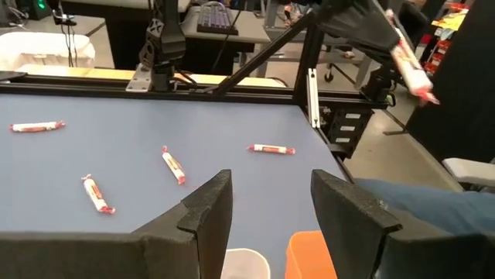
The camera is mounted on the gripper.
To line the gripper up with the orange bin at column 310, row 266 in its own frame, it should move 66 mm right and 197 mm down.
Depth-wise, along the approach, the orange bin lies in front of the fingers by 144 mm.
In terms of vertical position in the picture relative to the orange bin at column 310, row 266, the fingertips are further up.
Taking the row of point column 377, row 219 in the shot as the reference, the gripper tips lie above it.
